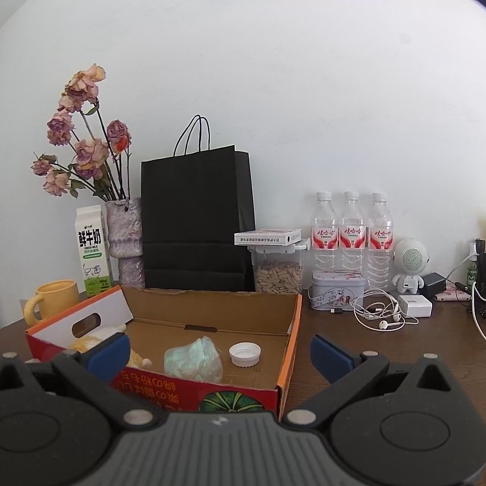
Input: If one arm comes in from the left edge of the photo and another from the right, which arm is nearer to the white cap at x=377, y=196, left or right?
Output: Right
Input: Would the part of the cardboard box at x=163, y=319 be in the half of this photo touching the neighbouring image if the neighbour went on the left?
Output: Yes
Input: With x increasing rightward, is the step dx from the image centre to the cardboard box at x=163, y=319 positive?
Output: No
